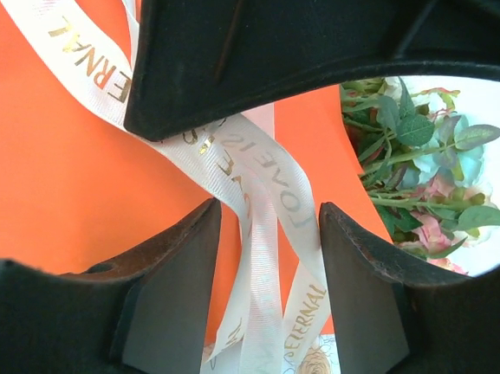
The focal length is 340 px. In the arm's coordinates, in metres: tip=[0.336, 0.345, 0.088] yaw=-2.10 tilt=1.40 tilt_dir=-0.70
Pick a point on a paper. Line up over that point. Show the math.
Paper: pixel (63, 183)
Where the gripper would land: (268, 208)
Error right in the image ≈ -0.073 m
Error up in the image ≈ 0.002 m
Image right, in the arm's axes = (cos(yaw), sin(yaw)) = (cos(-2.10), sin(-2.10)) = (-0.505, -0.863)
Image up, in the arm's axes = (-sin(yaw), cos(yaw)) = (0.863, -0.505)
Move = error right · image right + error up · image up = -0.073 · (-0.505, -0.863) + 0.002 · (0.863, -0.505) = (0.039, 0.062) m
New position = tip + move = (0.336, 0.345) + (0.039, 0.062) = (0.375, 0.407) m
Distance to move = √(0.039² + 0.062²) = 0.073 m
Lined up to begin with (within 0.02 m)? 0.073 ≥ 0.02, so no
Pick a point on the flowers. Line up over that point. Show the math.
Flowers: pixel (418, 166)
Where the gripper would land: (268, 208)
Error right in the image ≈ 0.188 m
Error up in the image ≈ 0.087 m
Image right, in the arm's axes = (cos(yaw), sin(yaw)) = (cos(-2.10), sin(-2.10)) = (-0.505, -0.863)
Image up, in the arm's axes = (-sin(yaw), cos(yaw)) = (0.863, -0.505)
Move = error right · image right + error up · image up = 0.188 · (-0.505, -0.863) + 0.087 · (0.863, -0.505) = (-0.020, -0.206) m
New position = tip + move = (0.336, 0.345) + (-0.020, -0.206) = (0.316, 0.139) m
Distance to move = √((-0.020)² + (-0.206)²) = 0.207 m
Lined up to begin with (within 0.02 m)? 0.207 ≥ 0.02, so no
